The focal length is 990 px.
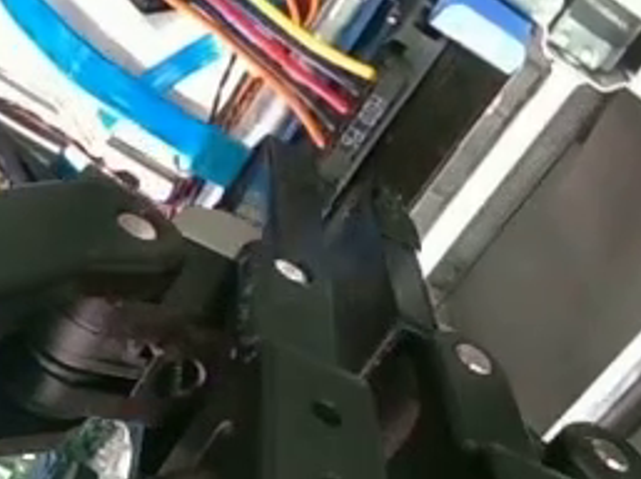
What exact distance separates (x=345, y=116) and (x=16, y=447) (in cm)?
9.0

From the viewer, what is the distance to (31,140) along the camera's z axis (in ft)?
0.94

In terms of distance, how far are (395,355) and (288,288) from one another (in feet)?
0.07

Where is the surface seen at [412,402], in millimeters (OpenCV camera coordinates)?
(11, 20, 124)

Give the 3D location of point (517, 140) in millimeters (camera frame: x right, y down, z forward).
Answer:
(36, -18, 183)

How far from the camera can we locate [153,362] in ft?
0.37

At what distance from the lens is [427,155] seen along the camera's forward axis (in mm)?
187

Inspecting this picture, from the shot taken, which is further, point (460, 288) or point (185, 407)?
point (460, 288)

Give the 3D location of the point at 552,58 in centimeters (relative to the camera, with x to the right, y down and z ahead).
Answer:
(4.0, -3.1, 17.6)

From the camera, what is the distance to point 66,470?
35.8 cm

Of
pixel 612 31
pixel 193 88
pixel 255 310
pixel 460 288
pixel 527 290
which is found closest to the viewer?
pixel 255 310

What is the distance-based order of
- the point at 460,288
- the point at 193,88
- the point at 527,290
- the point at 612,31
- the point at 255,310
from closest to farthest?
1. the point at 255,310
2. the point at 612,31
3. the point at 527,290
4. the point at 193,88
5. the point at 460,288

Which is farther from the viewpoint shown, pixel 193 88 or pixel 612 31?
pixel 193 88

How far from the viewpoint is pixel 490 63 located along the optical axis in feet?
0.56

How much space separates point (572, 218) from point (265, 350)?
212 millimetres

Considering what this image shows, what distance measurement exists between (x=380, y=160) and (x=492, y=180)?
0.069 feet

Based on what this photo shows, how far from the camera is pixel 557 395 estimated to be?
241mm

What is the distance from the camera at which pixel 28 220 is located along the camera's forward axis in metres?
0.10

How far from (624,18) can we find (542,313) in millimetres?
121

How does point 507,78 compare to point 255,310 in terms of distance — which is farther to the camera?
point 507,78

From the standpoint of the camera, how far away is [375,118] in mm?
176

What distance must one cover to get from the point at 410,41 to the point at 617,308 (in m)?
0.09

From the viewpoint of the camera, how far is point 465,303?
343 millimetres
